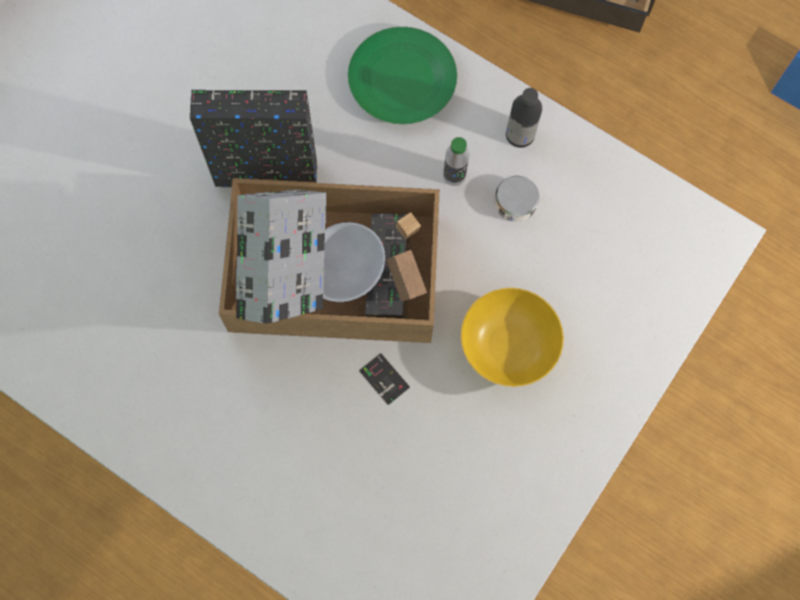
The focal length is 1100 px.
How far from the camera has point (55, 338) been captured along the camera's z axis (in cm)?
204.7

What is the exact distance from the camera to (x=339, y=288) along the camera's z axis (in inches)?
78.85

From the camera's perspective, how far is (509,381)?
1.998 meters

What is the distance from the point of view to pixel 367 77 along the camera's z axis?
2210 millimetres

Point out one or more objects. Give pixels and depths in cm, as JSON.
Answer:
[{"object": "bottle", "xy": [524, 119], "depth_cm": 206.1}]

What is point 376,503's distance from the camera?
196.1cm

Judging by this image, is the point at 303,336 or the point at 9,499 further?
the point at 9,499

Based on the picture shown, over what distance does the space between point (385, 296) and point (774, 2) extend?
6.566 feet

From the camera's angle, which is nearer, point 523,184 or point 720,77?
point 523,184

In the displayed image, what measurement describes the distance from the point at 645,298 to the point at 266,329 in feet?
2.345

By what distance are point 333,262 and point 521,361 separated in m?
0.393

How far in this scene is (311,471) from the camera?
1.977 metres

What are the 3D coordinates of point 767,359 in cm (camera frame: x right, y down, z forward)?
(100.6, 16.3, 301.1)

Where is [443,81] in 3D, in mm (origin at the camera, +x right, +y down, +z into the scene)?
(87, -438, 2203)

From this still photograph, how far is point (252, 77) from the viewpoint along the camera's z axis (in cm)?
221.5

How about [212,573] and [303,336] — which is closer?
[303,336]

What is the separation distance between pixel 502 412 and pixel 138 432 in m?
0.663

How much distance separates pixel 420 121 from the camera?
216.4 centimetres
